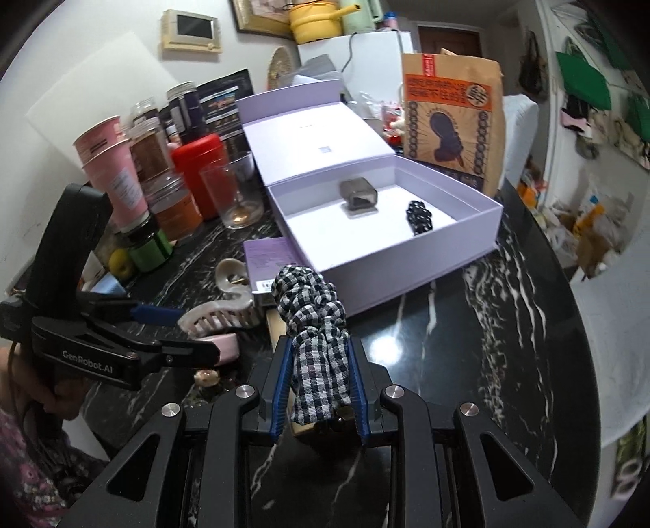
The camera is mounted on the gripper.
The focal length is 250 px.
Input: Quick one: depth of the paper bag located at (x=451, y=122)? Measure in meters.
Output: about 0.28 meters
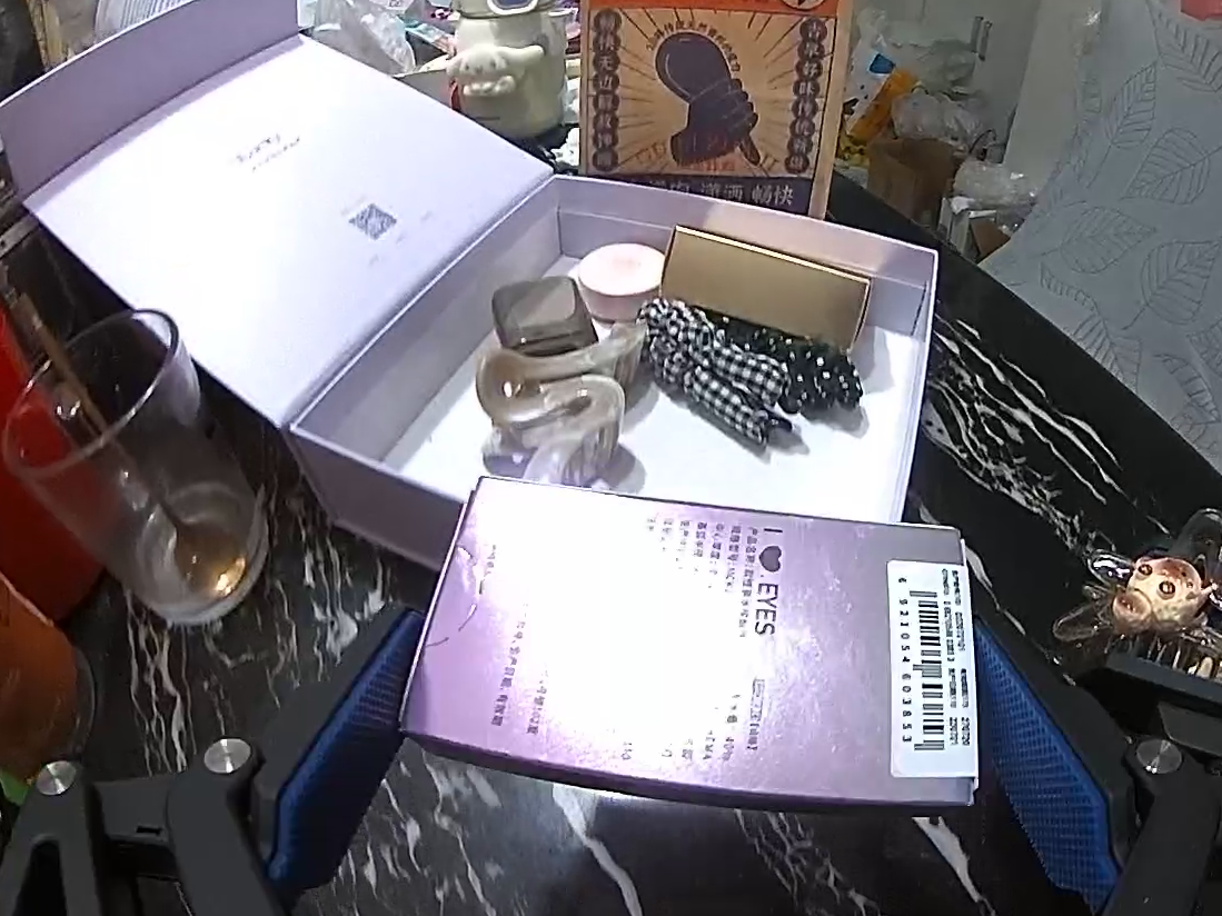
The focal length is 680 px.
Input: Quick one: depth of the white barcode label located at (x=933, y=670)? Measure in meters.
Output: about 0.10 meters
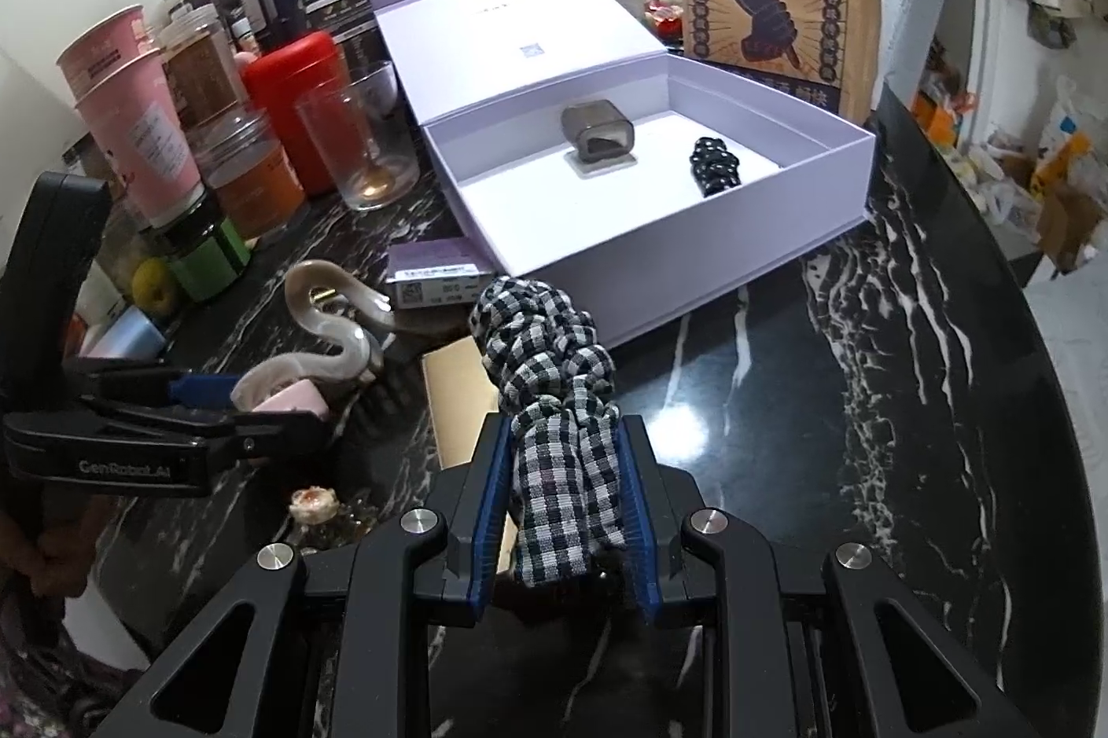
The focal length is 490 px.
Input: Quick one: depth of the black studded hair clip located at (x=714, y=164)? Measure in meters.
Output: about 0.28 meters
